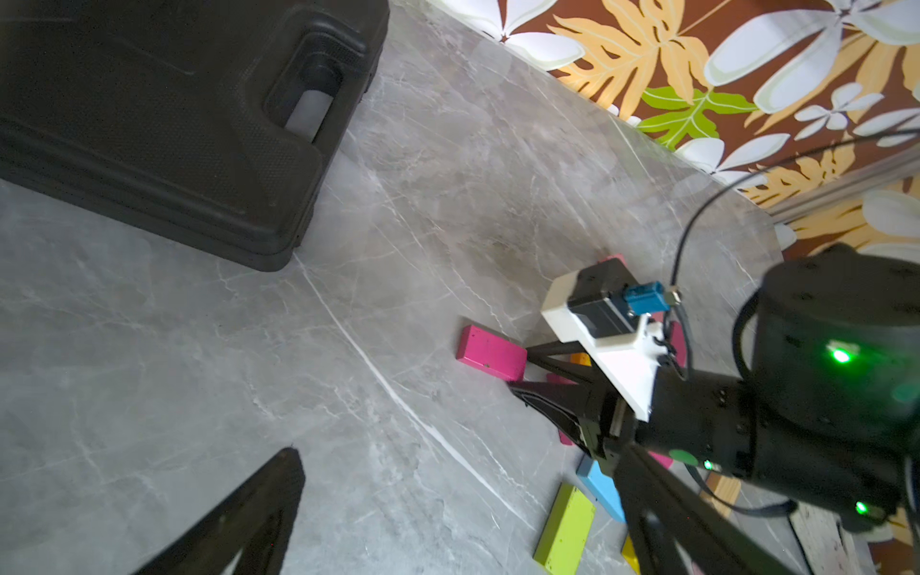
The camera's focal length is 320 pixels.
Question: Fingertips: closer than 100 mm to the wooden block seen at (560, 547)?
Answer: no

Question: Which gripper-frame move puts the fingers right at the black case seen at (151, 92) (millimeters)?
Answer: 158 left, 96 up, 128 forward

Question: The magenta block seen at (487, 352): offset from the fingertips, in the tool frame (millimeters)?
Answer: 25 right, 83 down, 156 forward

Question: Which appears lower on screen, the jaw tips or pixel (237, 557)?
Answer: pixel (237, 557)

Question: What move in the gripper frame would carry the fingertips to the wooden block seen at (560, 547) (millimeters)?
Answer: 81 right, 199 down, 75 forward

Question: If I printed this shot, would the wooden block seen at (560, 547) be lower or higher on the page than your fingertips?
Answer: lower

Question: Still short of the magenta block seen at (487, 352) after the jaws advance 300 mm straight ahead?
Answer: no

